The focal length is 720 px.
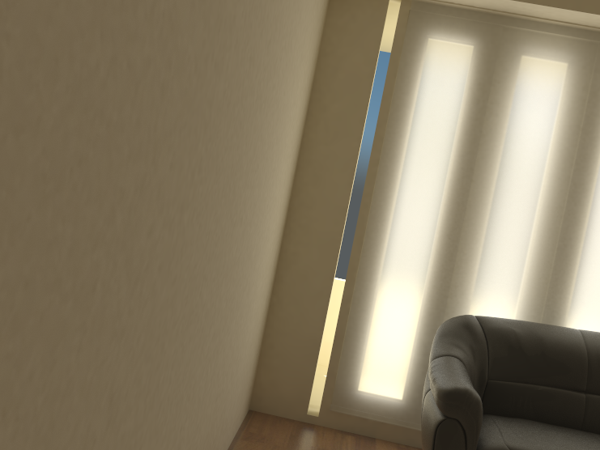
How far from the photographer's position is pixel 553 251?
4177mm

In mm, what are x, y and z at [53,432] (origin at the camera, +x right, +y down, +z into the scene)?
(-409, 345, 1199)

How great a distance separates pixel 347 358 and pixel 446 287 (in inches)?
28.4

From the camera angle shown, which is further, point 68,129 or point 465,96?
point 465,96

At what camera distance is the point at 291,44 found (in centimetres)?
303

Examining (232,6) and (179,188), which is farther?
(232,6)

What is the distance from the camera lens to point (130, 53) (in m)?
1.19

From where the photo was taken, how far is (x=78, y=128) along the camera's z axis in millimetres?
1046

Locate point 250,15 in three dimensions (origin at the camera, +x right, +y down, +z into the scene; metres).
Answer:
(-0.14, -0.61, 2.09)

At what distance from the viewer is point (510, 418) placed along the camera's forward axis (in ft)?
12.1

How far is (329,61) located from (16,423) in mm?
3510

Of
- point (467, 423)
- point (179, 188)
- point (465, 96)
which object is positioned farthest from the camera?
point (465, 96)

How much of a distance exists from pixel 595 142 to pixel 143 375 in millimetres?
3292

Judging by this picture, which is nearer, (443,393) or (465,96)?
(443,393)

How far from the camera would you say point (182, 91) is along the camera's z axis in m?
1.55

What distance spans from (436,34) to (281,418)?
2.46 metres

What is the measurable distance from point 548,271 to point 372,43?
1.69 metres

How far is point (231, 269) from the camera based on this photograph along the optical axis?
2665 mm

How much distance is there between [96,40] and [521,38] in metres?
3.57

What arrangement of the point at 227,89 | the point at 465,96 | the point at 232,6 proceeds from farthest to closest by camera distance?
1. the point at 465,96
2. the point at 227,89
3. the point at 232,6

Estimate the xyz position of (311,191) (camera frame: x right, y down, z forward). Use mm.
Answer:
(68, -202, 4304)

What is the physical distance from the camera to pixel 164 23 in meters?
1.33

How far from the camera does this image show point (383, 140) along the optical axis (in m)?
4.25
